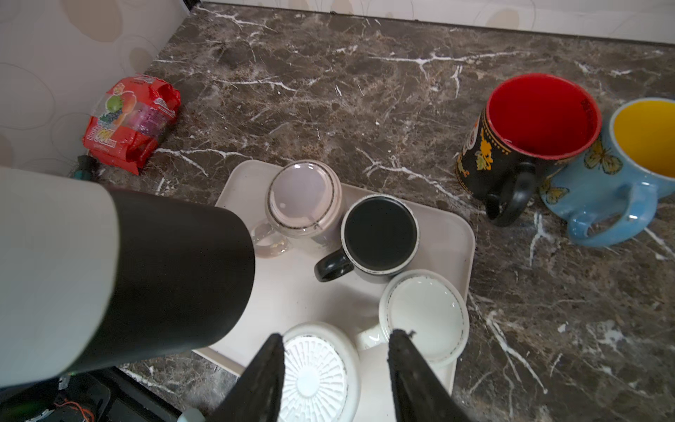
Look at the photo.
If the wrist camera rolled 180 degrees about its lens axis, on which side of the black mug seen at <380, 227> would the red-lined mug seen at <540, 120> appear, right or left? Answer: left
If I poke the red-lined mug seen at <540, 120> on its right side, will it slide toward the centre of the photo? Answer: yes
Quick one, camera's view: which side of the blue mug seen at <617, 179> is farther from the gripper, left or right? Answer: right
If the black mug seen at <380, 227> and the blue mug seen at <617, 179> swapped places, on which side of the black mug seen at <380, 227> would the blue mug seen at <617, 179> then be in the image, left or right? Answer: left
